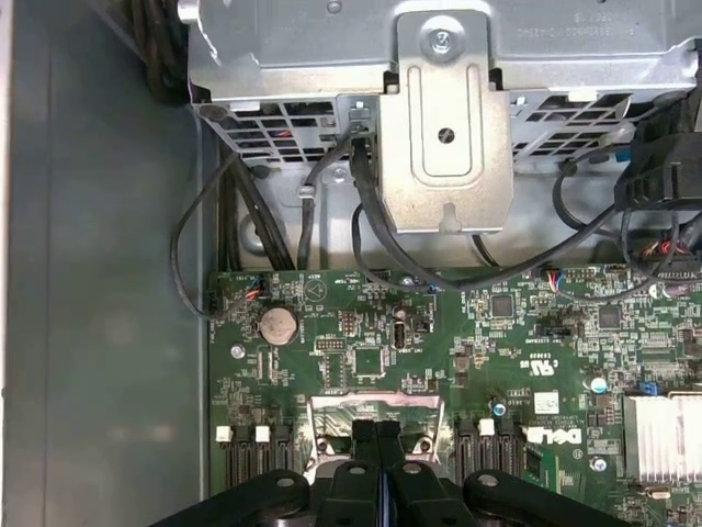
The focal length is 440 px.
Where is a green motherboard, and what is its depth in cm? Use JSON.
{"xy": [510, 378], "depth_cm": 23.6}
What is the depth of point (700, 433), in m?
0.223
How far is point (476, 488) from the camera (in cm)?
10.5
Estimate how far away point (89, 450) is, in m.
0.139
